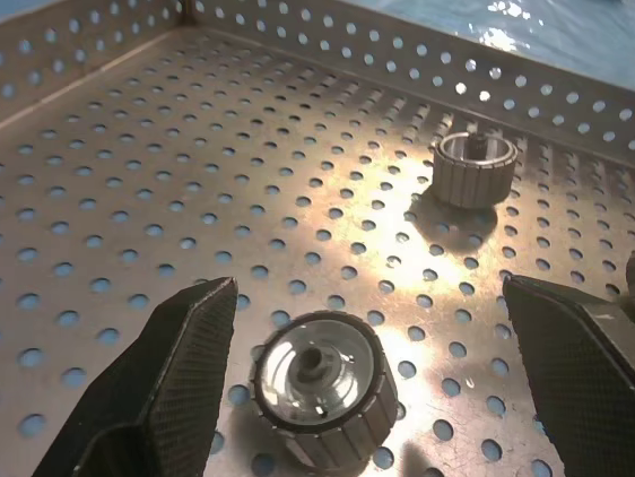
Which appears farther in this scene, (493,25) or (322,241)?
(493,25)

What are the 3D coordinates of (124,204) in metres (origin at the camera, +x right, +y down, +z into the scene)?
(-0.078, -0.014, 0.181)

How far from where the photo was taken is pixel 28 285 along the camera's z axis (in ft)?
0.490

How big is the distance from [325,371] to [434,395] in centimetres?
4.7

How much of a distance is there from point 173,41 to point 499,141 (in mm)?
210

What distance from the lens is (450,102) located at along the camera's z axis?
0.270 metres

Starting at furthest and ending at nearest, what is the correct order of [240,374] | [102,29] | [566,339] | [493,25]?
[493,25]
[102,29]
[240,374]
[566,339]

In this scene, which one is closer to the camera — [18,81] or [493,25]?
[18,81]

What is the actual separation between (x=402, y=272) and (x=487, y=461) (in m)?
0.072

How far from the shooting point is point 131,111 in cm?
22.6

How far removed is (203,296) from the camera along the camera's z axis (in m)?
0.089

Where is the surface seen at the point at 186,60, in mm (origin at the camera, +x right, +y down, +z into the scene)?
(-78, -107, 269)

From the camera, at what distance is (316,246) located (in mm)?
178

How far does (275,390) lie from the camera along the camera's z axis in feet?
0.367

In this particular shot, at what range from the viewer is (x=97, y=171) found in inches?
7.56

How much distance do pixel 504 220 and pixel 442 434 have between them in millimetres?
111

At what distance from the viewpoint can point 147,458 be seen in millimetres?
60
